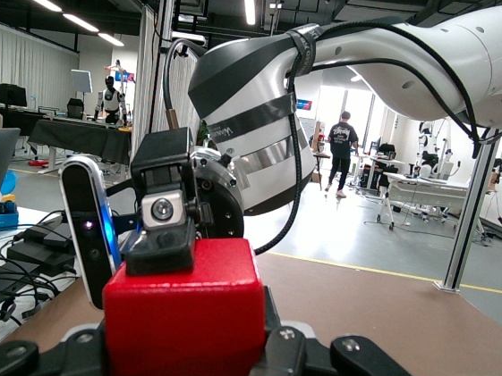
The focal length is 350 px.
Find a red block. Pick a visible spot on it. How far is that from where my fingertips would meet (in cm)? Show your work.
Where the fingertips would meet: at (196, 304), depth ≈ 16.4 cm
Red block: at (189, 326), depth ≈ 11.0 cm
Forward = object depth − fingertip depth = 11.0 − 16.4 = -5.4 cm
Right of the fingertips ≈ 0.1 cm
Down from the fingertips ≈ -1.4 cm
Straight-line distance = √(forward² + right² + down²) = √((-5.4)² + 0.1² + (-1.4)²) = 5.6 cm
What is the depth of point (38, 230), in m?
1.075
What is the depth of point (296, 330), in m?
0.117
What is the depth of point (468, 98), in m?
0.384
